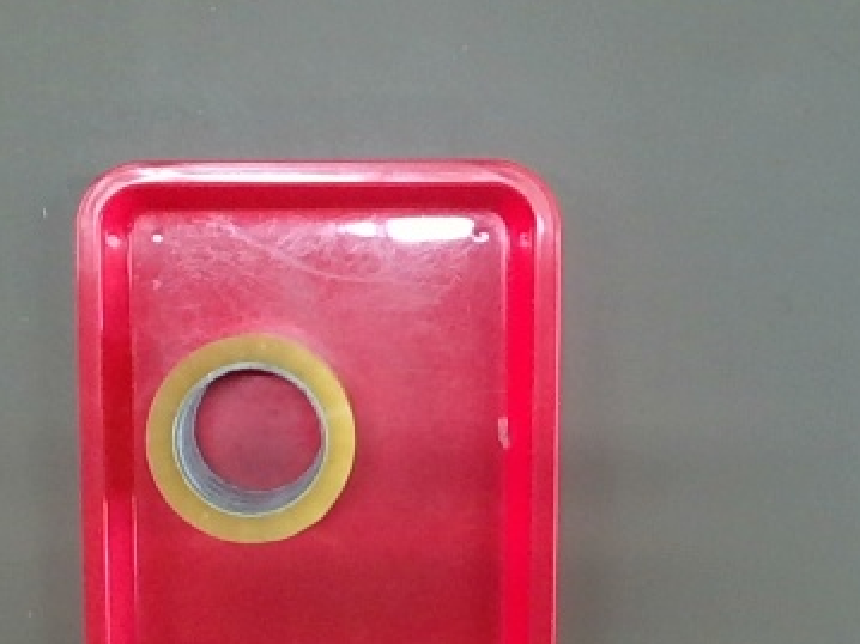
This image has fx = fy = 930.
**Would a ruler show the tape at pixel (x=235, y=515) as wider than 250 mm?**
Nope

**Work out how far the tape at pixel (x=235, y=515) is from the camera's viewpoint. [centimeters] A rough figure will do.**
50 cm

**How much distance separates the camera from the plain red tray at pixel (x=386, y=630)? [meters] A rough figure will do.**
0.55 m

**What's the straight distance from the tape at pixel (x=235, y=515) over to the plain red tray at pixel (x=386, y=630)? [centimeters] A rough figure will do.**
13 cm

